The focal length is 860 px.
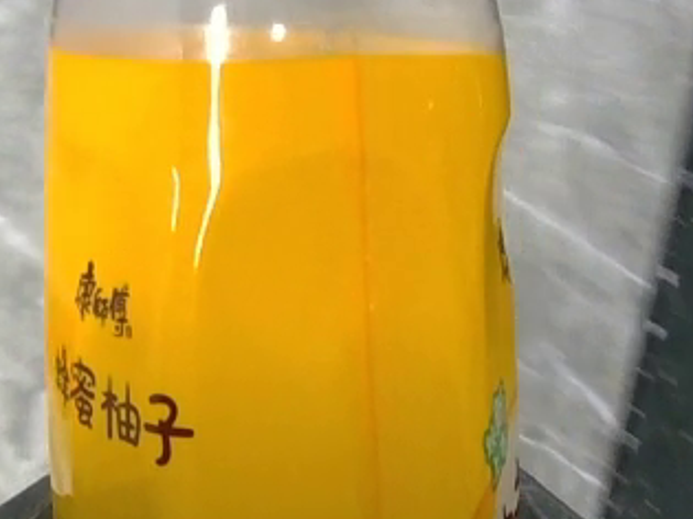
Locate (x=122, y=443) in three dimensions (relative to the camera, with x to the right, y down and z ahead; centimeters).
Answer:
(-2.1, 1.7, 7.9)

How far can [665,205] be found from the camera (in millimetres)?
323

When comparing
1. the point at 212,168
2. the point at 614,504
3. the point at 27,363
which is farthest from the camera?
the point at 27,363

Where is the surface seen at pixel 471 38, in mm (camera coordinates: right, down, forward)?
(11, -19, 80)

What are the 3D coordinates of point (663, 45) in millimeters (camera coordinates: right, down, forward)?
(123, -82, 345)

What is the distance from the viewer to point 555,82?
34.6cm

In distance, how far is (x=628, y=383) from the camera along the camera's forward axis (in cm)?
30.3

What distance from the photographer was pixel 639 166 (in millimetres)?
330

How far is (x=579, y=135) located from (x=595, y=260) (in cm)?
5.1

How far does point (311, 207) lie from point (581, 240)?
0.265 meters

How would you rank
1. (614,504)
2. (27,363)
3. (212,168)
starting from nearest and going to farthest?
1. (212,168)
2. (614,504)
3. (27,363)

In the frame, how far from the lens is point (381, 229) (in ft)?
0.246

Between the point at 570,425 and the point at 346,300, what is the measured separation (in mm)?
245

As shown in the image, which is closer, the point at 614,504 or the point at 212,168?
the point at 212,168

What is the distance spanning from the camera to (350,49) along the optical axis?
7.3 centimetres

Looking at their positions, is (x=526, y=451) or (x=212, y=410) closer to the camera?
(x=212, y=410)

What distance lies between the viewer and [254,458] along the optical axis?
0.076 metres

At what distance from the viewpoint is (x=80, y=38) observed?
3.11 inches

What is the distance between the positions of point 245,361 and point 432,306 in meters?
0.018

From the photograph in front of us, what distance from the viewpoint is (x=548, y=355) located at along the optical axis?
0.310 metres

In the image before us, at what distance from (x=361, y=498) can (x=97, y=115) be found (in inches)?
1.64

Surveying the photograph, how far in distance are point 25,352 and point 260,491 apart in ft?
0.935

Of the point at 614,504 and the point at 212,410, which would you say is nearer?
the point at 212,410
